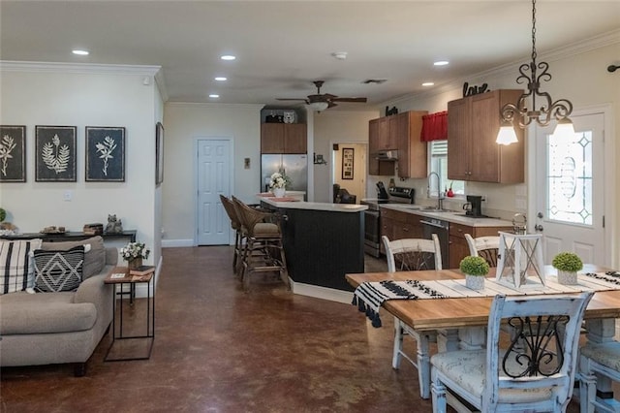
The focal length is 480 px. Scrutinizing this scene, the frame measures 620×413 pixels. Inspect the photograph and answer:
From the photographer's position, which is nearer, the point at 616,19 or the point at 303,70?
the point at 616,19

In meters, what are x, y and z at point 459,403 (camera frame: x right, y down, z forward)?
(0.81, 1.07, 2.58)

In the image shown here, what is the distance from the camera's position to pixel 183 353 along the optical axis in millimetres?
3840

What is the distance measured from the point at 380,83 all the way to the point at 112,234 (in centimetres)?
409

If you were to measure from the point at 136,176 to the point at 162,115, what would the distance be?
100 inches

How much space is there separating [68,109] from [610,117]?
555 centimetres

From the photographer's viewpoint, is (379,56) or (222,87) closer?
(379,56)

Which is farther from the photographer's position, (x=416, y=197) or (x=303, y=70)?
(x=416, y=197)

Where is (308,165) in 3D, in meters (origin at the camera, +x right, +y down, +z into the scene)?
(-0.03, -0.82, 9.43)

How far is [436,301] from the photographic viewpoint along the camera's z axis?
2465 millimetres

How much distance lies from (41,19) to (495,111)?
4505 millimetres

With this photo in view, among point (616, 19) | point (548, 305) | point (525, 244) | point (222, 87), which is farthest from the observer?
point (222, 87)

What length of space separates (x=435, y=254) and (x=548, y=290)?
881 millimetres

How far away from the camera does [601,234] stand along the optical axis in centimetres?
436

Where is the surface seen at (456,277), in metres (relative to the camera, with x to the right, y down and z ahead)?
(0.94, 0.45, 3.03)

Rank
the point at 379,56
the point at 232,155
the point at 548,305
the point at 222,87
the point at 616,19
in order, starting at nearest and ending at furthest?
the point at 548,305 < the point at 616,19 < the point at 379,56 < the point at 222,87 < the point at 232,155

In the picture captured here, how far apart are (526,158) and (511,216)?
0.71m

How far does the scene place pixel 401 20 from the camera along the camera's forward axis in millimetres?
3844

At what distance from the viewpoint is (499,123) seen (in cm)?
527

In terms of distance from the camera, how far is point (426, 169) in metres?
7.48

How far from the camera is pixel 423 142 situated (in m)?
7.45

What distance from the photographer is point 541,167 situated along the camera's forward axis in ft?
16.7

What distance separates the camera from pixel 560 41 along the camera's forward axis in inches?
176
